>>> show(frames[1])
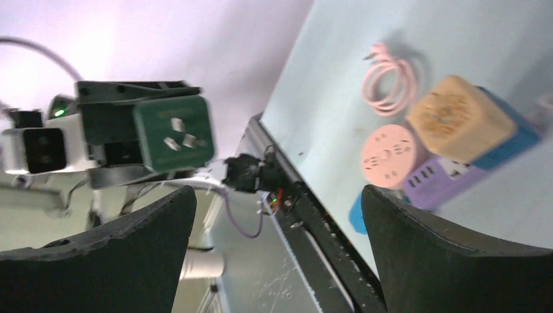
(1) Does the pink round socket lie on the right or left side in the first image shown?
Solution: right
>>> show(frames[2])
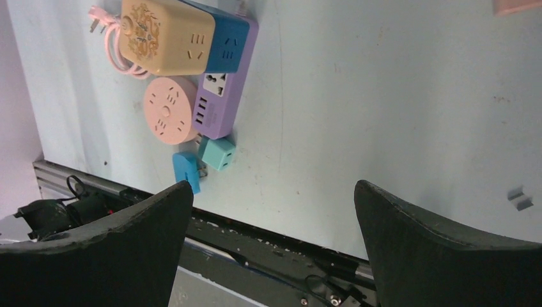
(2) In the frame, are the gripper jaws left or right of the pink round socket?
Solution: right
